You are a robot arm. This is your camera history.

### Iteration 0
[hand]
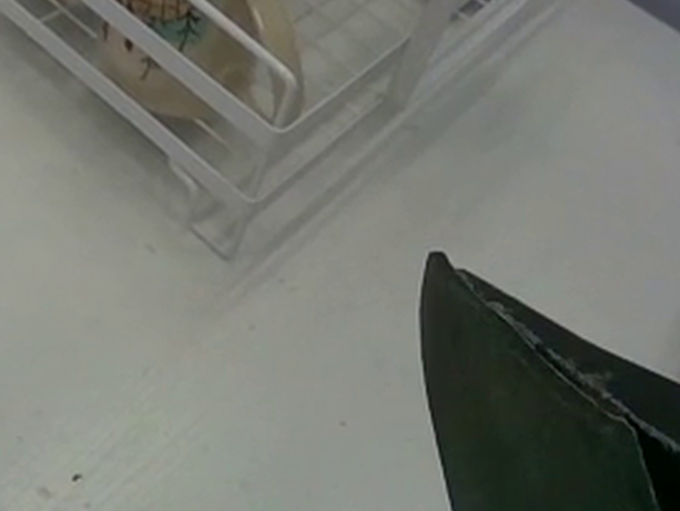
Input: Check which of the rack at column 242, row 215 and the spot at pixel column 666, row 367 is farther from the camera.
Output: I'd go with the spot at pixel column 666, row 367.
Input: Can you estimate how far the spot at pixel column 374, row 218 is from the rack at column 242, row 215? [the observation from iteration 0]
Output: I get 10.5 centimeters.
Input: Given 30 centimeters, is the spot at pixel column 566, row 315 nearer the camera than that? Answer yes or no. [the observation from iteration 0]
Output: No

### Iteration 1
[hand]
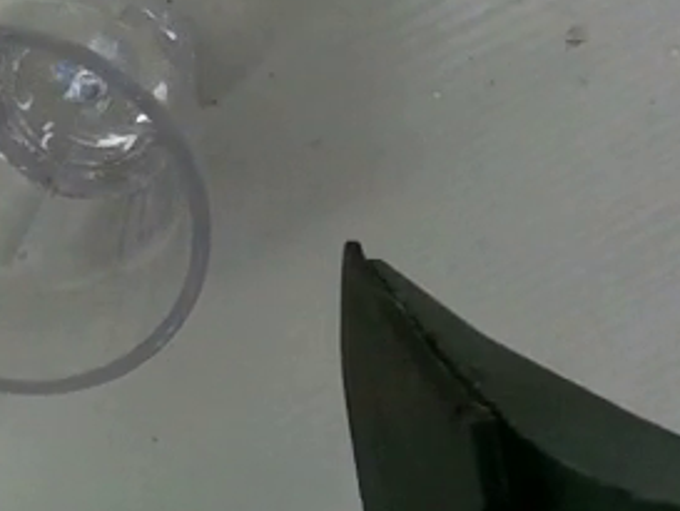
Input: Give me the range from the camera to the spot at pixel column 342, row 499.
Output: That's 25.8 centimeters.
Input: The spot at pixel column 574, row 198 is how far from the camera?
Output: Approximately 22.1 centimeters.

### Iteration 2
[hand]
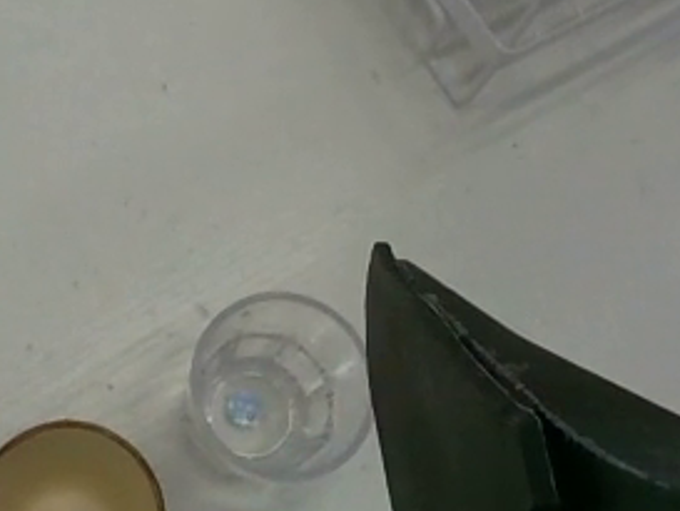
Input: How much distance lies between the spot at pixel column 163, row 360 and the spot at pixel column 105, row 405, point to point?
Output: Close to 2.9 centimeters.
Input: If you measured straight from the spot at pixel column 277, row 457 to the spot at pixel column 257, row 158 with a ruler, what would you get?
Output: Best guess: 13.0 centimeters.
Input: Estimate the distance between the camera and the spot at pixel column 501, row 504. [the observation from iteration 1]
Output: 8.5 centimeters from the camera.
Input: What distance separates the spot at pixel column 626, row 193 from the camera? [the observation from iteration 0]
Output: Maybe 65.4 centimeters.
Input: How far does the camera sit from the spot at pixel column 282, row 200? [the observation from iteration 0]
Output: About 56.1 centimeters.
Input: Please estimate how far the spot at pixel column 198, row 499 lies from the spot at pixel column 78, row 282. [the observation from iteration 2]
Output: 9.8 centimeters
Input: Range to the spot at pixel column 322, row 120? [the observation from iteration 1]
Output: I'd estimate 21.2 centimeters.
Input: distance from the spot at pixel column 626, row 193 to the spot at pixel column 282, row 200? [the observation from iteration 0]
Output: roughly 23.3 centimeters
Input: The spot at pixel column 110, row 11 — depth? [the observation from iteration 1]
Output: I'd say 19.9 centimeters.
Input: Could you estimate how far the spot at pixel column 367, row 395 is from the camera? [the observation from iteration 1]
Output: 13.3 centimeters from the camera.
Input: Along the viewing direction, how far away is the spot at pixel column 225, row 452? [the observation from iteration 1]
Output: 25.2 centimeters or so.
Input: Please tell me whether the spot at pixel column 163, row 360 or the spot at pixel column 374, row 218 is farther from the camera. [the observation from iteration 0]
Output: It's the spot at pixel column 374, row 218.
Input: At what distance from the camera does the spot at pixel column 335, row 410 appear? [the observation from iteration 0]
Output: It's about 49.4 centimeters away.
